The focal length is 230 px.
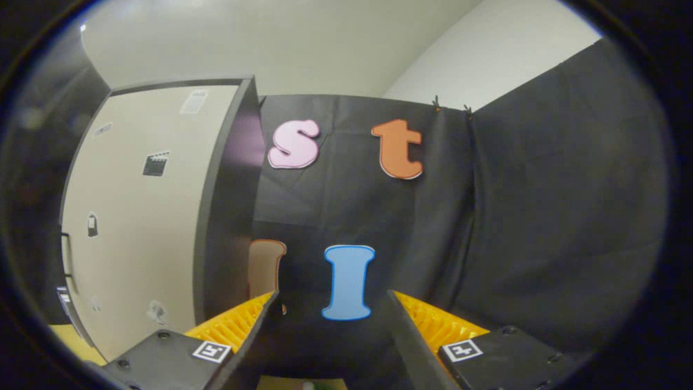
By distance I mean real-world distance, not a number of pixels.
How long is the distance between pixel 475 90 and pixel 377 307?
4.204ft

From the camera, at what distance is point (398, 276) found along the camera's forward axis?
842 mm

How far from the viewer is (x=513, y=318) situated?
0.45 meters

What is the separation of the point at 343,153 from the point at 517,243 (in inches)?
31.15

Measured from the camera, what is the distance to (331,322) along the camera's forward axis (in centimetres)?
79.3

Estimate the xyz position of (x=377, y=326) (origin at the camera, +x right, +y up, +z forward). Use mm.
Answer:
(131, -617, 788)

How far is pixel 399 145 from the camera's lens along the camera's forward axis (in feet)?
3.25

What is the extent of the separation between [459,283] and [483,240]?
0.714 ft

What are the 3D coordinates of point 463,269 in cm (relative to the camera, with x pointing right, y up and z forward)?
(46.2, -33.0, 77.3)

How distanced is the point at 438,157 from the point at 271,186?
0.76 meters

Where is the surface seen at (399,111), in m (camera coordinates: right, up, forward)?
(0.268, 0.480, 1.057)

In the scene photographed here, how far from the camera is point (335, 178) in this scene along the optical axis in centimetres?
94.4

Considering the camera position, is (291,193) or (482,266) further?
(291,193)

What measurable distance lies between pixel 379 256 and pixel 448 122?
0.82 m

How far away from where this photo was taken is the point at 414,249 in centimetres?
86.9

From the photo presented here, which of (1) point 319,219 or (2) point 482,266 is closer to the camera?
(2) point 482,266

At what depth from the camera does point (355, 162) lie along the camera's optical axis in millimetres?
964

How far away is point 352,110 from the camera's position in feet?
3.45

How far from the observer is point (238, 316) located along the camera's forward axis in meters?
0.10

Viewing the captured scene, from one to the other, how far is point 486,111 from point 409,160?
46.4 centimetres

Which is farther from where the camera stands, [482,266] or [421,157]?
[421,157]
